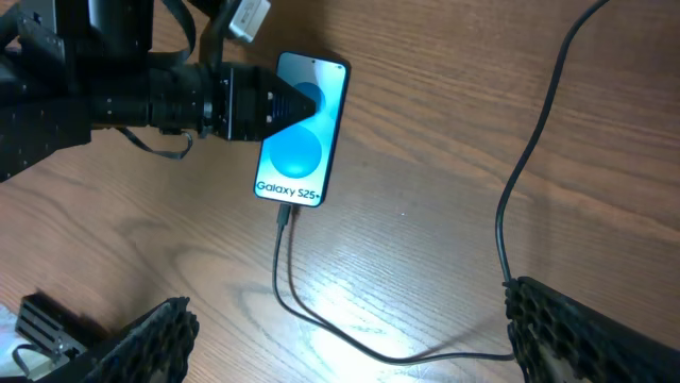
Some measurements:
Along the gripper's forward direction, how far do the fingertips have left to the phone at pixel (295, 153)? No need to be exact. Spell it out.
twenty-eight centimetres
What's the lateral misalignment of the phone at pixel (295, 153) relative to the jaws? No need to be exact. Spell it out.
left by five centimetres
